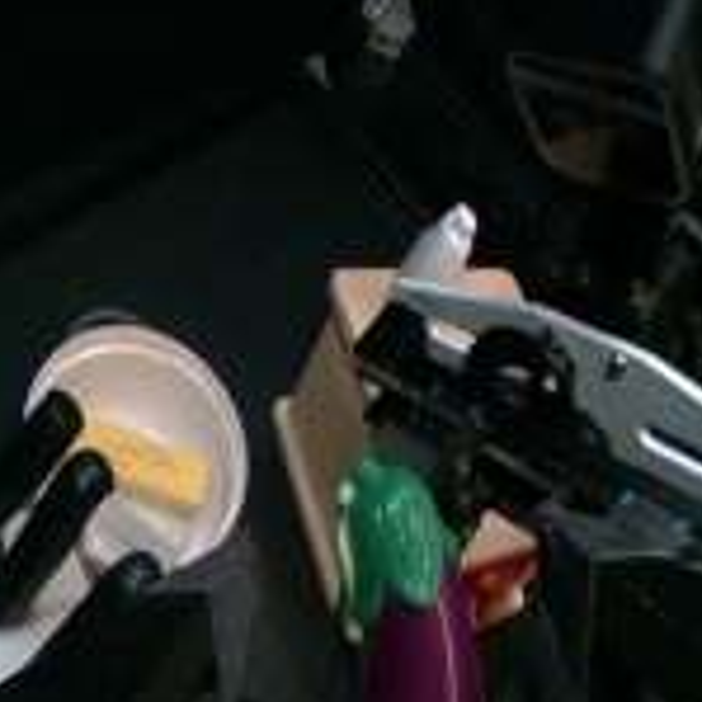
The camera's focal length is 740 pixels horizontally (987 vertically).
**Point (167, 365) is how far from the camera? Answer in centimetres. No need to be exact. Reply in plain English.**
The camera is separated from point (167, 365) by 47 cm.

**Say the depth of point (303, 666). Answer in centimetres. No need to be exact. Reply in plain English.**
In this image, the depth of point (303, 666) is roughly 45 cm.

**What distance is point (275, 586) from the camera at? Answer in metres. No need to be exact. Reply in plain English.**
The distance from the camera to point (275, 586) is 0.47 m.

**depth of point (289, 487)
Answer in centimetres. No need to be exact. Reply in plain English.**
From the lens, point (289, 487) is about 51 cm away.

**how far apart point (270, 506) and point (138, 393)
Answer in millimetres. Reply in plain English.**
From point (270, 506) to point (138, 393) it is 103 mm.

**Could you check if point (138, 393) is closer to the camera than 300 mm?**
no

